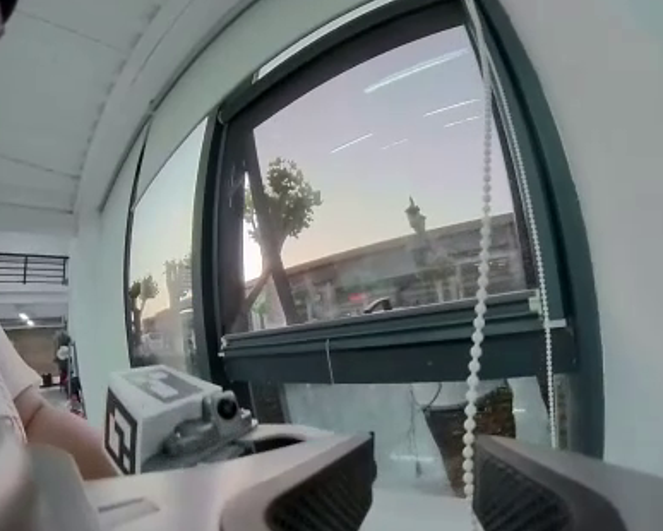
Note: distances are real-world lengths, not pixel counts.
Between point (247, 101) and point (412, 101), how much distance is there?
532 mm

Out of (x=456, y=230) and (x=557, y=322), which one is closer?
(x=557, y=322)

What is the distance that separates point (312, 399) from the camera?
24.22 inches

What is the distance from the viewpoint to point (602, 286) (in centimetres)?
20.3

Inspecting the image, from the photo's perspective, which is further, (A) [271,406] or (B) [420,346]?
(A) [271,406]

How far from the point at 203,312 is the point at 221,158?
0.474 m

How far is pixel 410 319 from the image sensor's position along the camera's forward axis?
402 millimetres

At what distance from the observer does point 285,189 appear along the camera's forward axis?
2.343 feet

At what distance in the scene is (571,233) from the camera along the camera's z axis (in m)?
0.241

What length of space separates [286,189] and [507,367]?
65.6cm

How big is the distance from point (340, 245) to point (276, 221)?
0.746ft

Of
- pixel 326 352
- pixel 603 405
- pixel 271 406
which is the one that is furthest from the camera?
pixel 271 406

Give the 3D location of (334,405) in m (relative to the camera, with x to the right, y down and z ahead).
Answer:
(-0.008, 0.330, 0.574)

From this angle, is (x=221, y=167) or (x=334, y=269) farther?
(x=221, y=167)

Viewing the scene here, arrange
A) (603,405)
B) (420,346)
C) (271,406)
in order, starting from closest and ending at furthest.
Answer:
(603,405)
(420,346)
(271,406)

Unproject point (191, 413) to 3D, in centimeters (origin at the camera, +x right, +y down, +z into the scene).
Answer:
(-11.4, 10.5, 18.0)

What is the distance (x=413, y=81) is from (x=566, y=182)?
42.6 cm

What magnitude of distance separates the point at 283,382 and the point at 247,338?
0.155 m

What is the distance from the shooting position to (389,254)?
49.8cm

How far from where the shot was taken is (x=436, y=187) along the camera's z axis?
459 mm

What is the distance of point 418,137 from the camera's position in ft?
1.624

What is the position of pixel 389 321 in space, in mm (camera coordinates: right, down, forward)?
(96, 94, 426)

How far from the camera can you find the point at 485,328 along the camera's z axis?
0.319 meters
